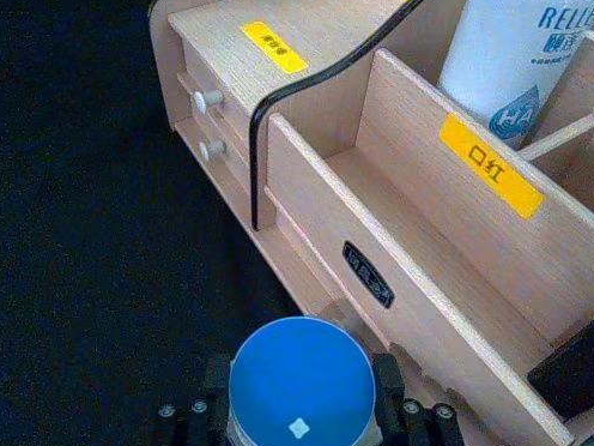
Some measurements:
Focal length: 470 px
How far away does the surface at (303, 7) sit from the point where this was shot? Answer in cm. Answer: The surface at (303, 7) sits 27.7cm from the camera.
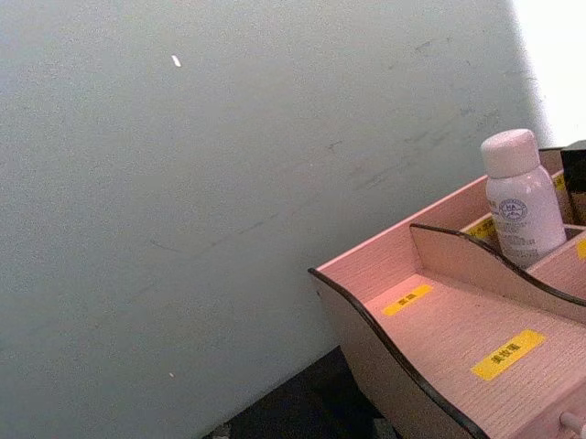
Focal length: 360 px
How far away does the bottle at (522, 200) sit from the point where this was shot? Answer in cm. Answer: The bottle at (522, 200) sits 31.8cm from the camera.
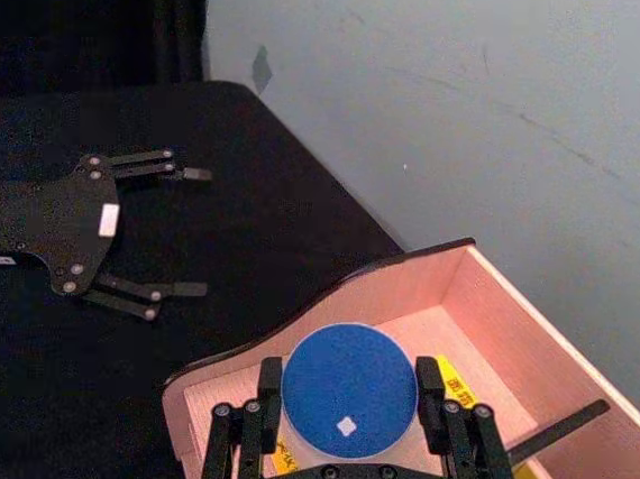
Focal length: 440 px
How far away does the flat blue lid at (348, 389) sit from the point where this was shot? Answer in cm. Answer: The flat blue lid at (348, 389) sits 15.6cm from the camera.
